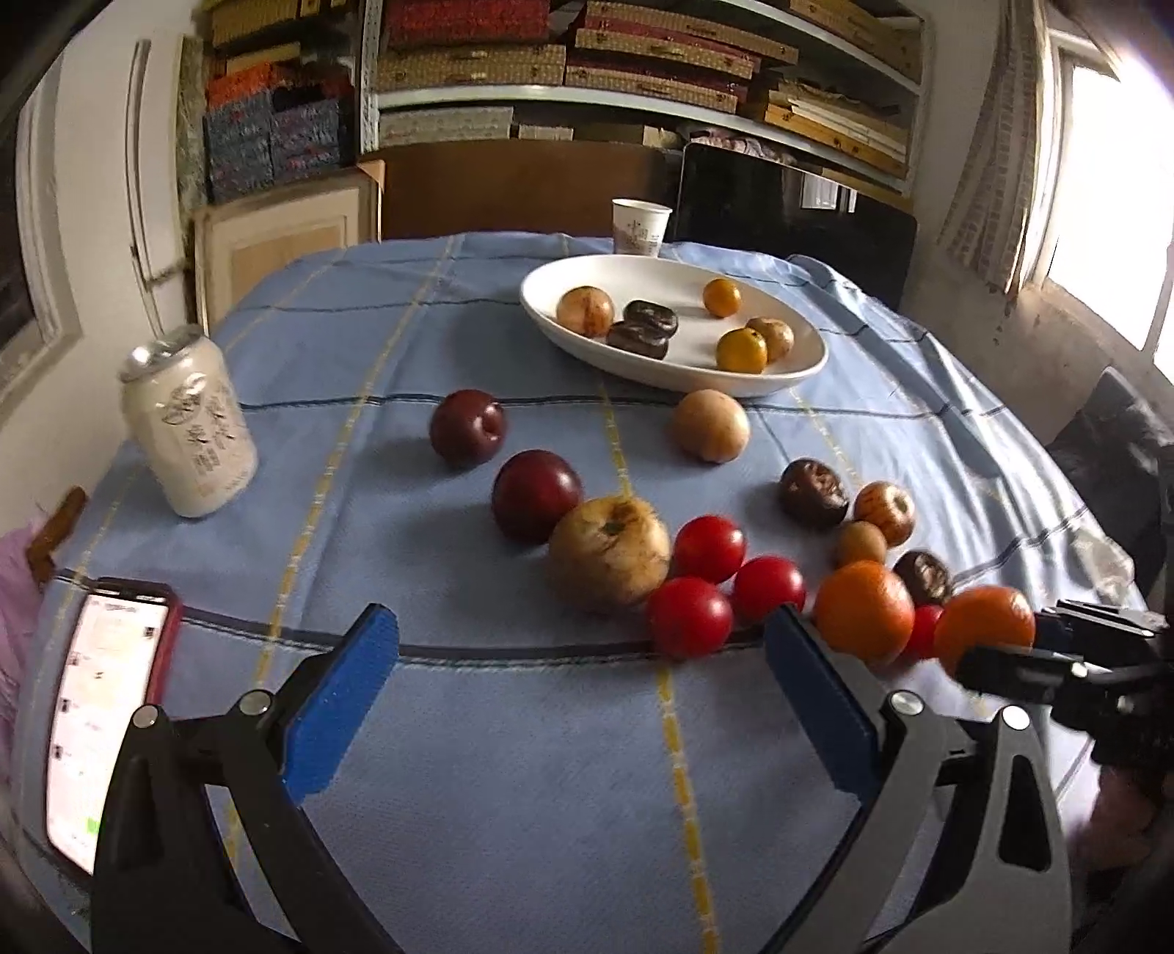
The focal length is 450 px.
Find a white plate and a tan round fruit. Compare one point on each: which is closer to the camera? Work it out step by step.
White plate: at (625, 276), depth ≈ 42.6 cm
Tan round fruit: at (711, 425), depth ≈ 23.4 cm
Compare the depths: 23.4 < 42.6
Closer: tan round fruit
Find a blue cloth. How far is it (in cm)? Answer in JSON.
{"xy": [536, 787], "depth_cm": 12.3}
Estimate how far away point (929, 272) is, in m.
1.181
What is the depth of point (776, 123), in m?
0.960
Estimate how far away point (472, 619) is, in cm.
16.8
